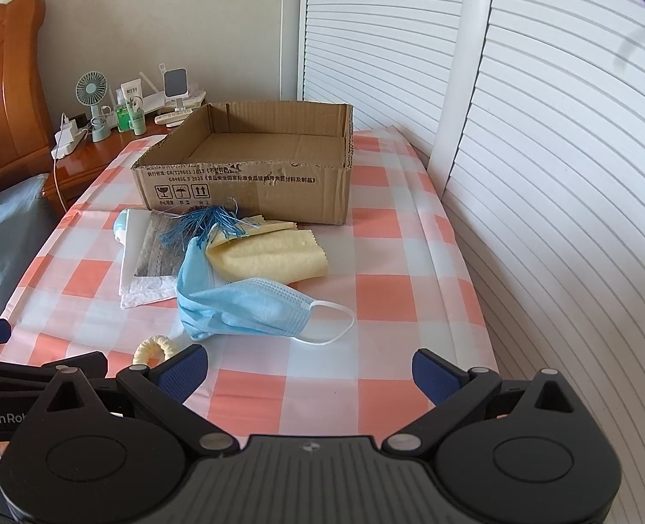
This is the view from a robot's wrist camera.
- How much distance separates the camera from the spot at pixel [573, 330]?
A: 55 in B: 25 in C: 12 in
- C
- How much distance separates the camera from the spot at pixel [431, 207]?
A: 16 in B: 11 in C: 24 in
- A
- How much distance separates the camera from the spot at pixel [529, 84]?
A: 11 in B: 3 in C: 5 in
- A
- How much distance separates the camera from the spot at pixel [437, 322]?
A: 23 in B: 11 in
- B
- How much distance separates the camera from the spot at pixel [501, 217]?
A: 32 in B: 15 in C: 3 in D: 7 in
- B
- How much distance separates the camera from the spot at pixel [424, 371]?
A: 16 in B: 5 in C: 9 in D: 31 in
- B
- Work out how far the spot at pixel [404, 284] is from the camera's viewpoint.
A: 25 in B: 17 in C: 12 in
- C
